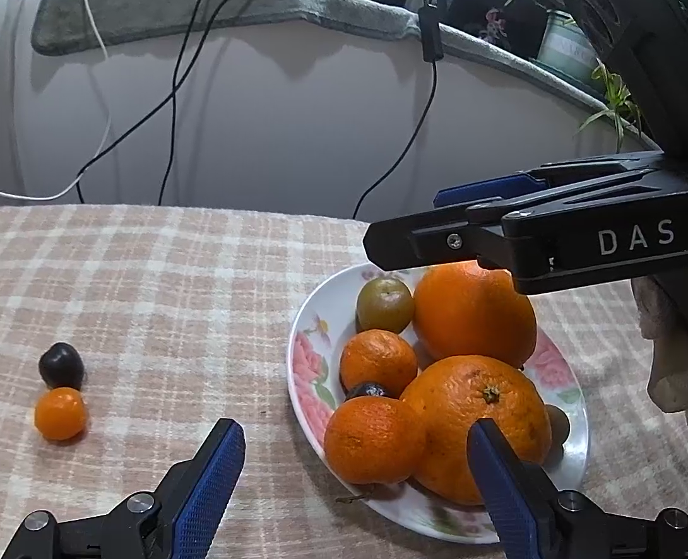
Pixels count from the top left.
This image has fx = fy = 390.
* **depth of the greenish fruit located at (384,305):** 21 centimetres
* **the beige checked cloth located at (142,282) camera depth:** 23 centimetres
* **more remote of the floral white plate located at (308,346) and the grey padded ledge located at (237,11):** the grey padded ledge
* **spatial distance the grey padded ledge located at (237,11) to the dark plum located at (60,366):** 36 centimetres
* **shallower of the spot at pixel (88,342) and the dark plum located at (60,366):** the dark plum located at (60,366)
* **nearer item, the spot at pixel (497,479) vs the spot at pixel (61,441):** the spot at pixel (497,479)
